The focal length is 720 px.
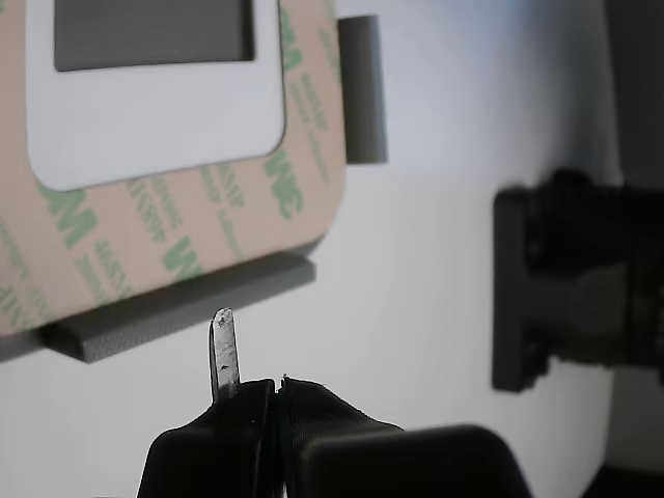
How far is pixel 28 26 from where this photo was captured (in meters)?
0.156

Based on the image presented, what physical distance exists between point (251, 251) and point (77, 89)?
0.256ft

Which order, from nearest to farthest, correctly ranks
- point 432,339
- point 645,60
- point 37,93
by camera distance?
1. point 37,93
2. point 432,339
3. point 645,60

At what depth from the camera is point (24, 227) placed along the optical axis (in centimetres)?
15.9

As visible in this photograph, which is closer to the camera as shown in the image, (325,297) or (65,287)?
(65,287)

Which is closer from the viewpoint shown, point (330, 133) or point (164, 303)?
point (164, 303)

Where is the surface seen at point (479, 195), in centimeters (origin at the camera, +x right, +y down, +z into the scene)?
(8.1, -4.2, 42.0)

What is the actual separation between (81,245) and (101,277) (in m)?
0.010

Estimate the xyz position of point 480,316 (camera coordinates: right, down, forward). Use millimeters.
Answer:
(84, 32, 434)

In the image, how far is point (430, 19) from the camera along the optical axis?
1.115ft

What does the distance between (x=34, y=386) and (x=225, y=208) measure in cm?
8.0

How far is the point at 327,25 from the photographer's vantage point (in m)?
0.245

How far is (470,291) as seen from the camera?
16.42 inches

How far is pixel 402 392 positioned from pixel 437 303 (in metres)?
0.055

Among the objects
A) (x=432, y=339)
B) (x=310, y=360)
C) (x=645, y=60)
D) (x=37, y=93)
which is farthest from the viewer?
(x=645, y=60)

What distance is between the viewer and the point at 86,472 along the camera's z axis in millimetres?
190

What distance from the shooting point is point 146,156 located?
19.2cm

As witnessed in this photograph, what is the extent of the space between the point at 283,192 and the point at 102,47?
0.082m

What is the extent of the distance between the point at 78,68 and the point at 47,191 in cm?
3.4

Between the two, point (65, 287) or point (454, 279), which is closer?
point (65, 287)

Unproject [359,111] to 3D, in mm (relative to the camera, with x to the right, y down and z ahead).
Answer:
(6, -55, 253)

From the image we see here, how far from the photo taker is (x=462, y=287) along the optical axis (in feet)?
1.333

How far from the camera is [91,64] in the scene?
174 millimetres
